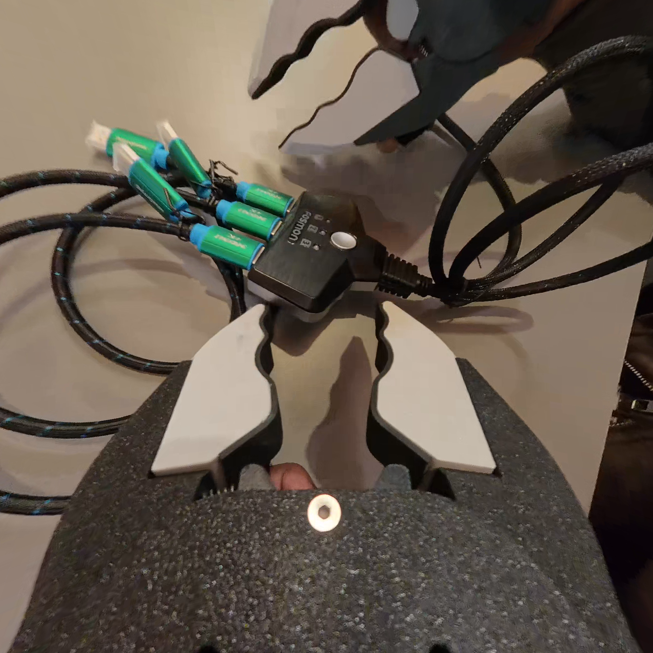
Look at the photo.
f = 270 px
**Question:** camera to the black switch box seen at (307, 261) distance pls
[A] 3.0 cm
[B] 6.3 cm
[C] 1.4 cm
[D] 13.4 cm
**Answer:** D

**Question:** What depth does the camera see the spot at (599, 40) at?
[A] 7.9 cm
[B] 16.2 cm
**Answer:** B

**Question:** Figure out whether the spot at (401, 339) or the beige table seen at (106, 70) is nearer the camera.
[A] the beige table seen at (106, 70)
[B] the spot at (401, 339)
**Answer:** B

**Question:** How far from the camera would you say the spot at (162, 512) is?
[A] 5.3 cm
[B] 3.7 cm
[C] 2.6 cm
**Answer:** A

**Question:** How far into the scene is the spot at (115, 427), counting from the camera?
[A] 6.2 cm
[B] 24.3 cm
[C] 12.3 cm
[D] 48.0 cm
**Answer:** C

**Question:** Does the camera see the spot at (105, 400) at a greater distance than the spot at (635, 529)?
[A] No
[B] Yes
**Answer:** A

